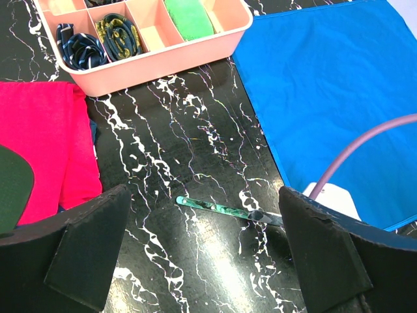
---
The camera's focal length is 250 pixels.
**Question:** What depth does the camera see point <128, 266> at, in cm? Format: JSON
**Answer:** {"estimate_cm": 35.6}

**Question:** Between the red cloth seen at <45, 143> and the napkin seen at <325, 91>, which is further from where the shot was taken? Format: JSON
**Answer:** {"estimate": "napkin"}

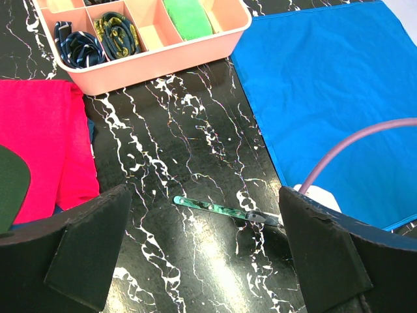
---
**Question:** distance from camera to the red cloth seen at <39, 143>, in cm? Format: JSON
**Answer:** {"estimate_cm": 34.7}

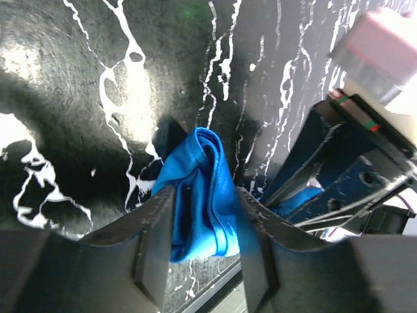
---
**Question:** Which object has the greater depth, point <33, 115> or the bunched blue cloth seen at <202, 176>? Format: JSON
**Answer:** {"estimate": "bunched blue cloth seen at <202, 176>"}

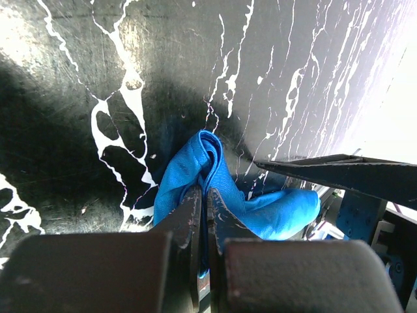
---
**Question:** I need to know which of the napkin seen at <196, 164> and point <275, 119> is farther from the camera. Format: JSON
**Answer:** {"estimate": "point <275, 119>"}

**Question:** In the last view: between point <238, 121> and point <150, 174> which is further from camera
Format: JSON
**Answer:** {"estimate": "point <238, 121>"}

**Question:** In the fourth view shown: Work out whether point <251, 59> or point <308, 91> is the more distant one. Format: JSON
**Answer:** {"estimate": "point <308, 91>"}

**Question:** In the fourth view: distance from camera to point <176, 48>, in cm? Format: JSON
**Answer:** {"estimate_cm": 11.1}

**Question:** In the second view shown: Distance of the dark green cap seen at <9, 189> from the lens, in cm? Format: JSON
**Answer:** {"estimate_cm": 31.5}

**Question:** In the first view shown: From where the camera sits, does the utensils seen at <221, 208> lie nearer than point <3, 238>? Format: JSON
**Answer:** {"estimate": false}

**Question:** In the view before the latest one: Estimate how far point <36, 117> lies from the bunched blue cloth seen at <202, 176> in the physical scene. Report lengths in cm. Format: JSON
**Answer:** {"estimate_cm": 8.7}

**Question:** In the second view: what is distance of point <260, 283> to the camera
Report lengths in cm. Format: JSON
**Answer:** {"estimate_cm": 38.4}

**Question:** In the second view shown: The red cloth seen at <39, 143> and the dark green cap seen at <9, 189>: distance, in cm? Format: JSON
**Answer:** {"estimate_cm": 6.9}

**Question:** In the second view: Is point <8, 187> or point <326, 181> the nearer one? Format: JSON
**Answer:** {"estimate": "point <8, 187>"}

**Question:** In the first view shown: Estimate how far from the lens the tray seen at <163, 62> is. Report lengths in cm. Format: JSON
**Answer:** {"estimate_cm": 39.8}

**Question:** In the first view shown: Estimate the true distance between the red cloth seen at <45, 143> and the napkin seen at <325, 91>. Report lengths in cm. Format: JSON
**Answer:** {"estimate_cm": 49.9}

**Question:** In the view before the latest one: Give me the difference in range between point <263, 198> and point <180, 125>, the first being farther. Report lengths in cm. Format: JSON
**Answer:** {"estimate_cm": 6.0}

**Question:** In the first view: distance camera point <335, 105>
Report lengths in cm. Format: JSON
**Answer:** {"estimate_cm": 49.9}

